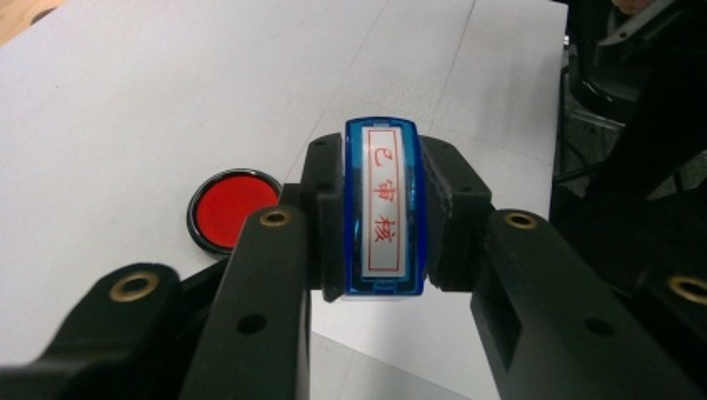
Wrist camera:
[request] farther from camera: point (454, 204) or point (284, 174)?
[reply] point (284, 174)
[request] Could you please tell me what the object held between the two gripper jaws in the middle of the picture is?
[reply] It looks like a blue stamp with a white label bearing red Chinese characters.
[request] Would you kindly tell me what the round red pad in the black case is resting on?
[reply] The round red pad is resting on the white table.
[request] How long would a straight line from point (521, 294) to the blue stamp seen at (384, 207) be in mm? Digits only.
[reply] 41
[request] So how far away from us is the blue stamp seen at (384, 207) in this picture in mm? Digits only.
[reply] 95
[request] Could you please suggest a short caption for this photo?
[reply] Robot gripper at work over a tabletop
